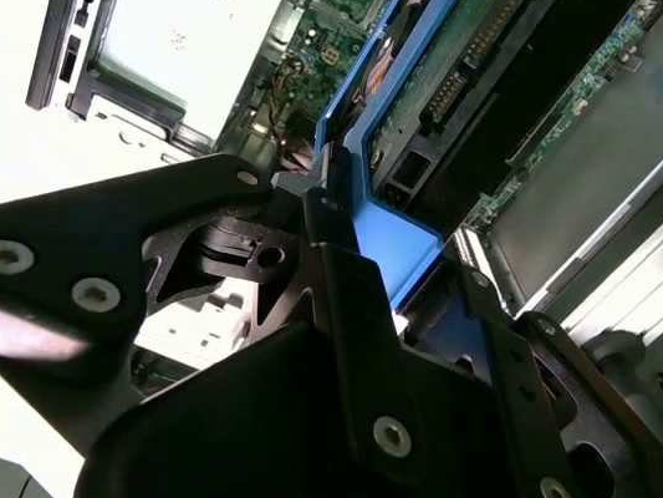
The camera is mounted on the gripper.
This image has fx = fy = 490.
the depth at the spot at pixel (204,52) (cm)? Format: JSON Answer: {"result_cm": 26.5}
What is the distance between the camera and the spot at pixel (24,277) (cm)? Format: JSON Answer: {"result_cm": 6.6}
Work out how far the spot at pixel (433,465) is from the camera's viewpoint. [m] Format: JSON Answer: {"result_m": 0.071}
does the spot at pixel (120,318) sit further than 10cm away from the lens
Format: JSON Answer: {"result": false}
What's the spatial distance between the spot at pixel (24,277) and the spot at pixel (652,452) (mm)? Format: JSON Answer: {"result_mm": 113}
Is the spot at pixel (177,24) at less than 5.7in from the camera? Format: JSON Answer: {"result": false}
